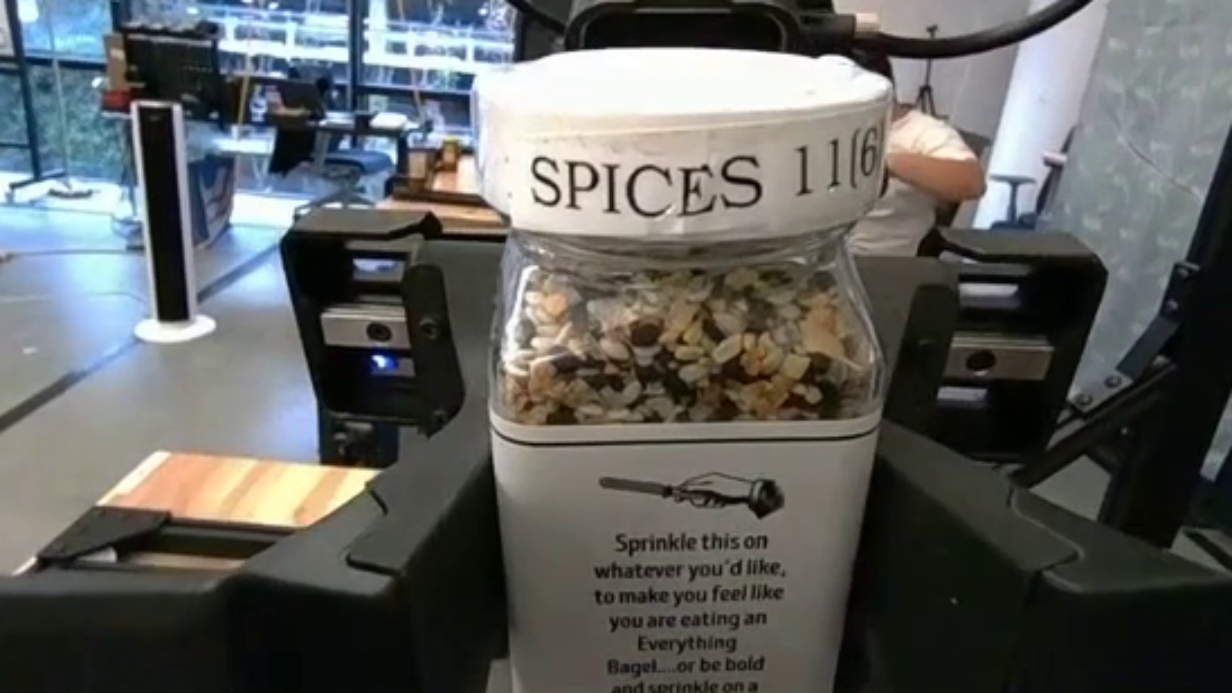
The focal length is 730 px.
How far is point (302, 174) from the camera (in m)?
4.01
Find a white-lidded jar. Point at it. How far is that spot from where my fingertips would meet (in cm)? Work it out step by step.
Where the fingertips would meet: at (661, 434), depth ≈ 11.0 cm
White-lidded jar: at (684, 167), depth ≈ 6.5 cm
Forward = object depth - fingertip depth = 6.5 - 11.0 = -4.5 cm
Right of the fingertips ≈ -0.2 cm
Down from the fingertips ≈ -3.1 cm
Distance = √(forward² + right² + down²) = √((-4.5)² + (-0.2)² + (-3.1)²) = 5.5 cm
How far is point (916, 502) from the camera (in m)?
0.07
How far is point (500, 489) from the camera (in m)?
0.08
